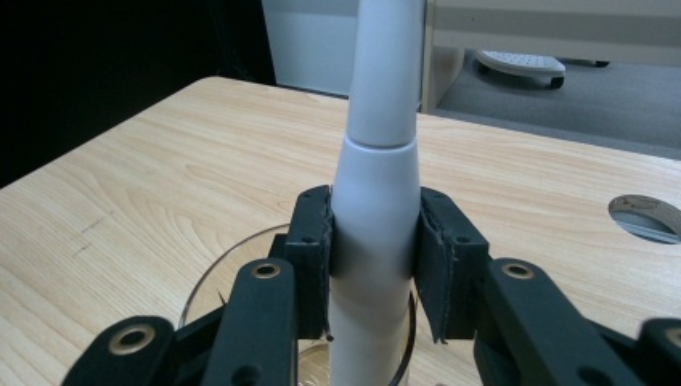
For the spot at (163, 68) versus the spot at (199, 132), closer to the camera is the spot at (199, 132).
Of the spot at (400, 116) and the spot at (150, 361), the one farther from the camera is the spot at (400, 116).
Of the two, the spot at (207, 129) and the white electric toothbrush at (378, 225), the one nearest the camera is the white electric toothbrush at (378, 225).
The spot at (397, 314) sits 0.10 m from the camera.
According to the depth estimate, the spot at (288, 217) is 0.29 m from the camera.
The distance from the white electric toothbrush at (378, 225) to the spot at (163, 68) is 1.35 m.
